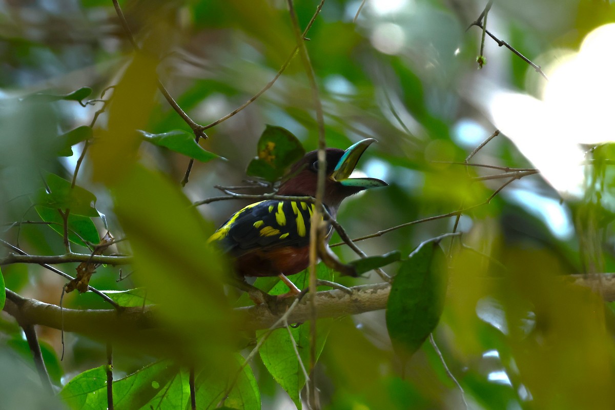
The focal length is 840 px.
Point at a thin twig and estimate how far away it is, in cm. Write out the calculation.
Pixel: (438, 216)
Edge pixels: (329, 246), (534, 172)
Span in pixels = sqrt((534 - 329)^2 + (246 - 172)^2) = 218 px
Physical span ≈ 16.8 cm
Depth = focal length * physical span / span in pixels = 840 * 16.8 / 218 = 64.7 cm
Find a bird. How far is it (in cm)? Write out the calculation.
Pixel: (289, 218)
Edge pixels: (234, 268), (374, 139)
Span in pixels = sqrt((374 - 234)^2 + (268 - 139)^2) = 190 px
Physical span ≈ 18.7 cm
Depth = focal length * physical span / span in pixels = 840 * 18.7 / 190 = 82.7 cm
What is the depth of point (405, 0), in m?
0.524
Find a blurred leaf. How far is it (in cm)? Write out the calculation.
Pixel: (177, 267)
Edge pixels: (136, 166), (219, 365)
Span in pixels = sqrt((219 - 136)^2 + (365 - 166)^2) = 216 px
Physical span ≈ 10.8 cm
Depth = focal length * physical span / span in pixels = 840 * 10.8 / 216 = 42.0 cm
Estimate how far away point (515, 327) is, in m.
0.523
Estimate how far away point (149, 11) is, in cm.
44.0
